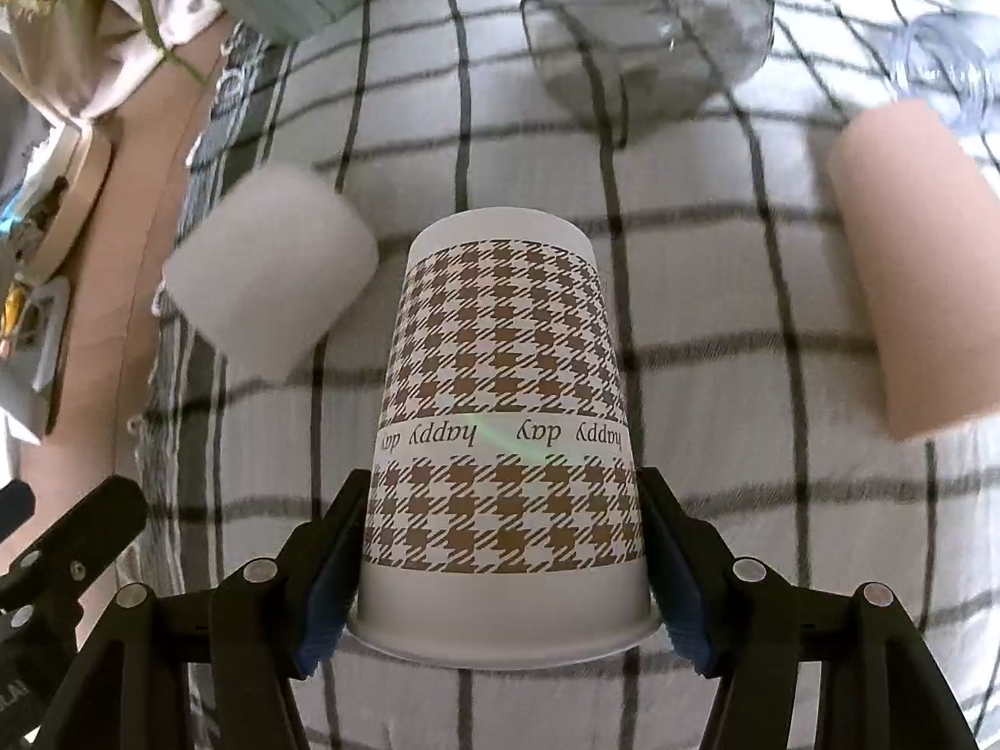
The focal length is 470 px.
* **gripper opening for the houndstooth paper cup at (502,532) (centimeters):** 5
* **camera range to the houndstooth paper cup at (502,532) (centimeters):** 8
